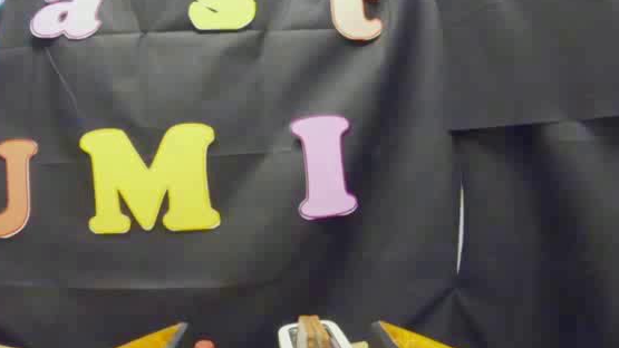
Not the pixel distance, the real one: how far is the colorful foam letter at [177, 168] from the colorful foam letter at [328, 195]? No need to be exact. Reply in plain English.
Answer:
Roughly 16 in.
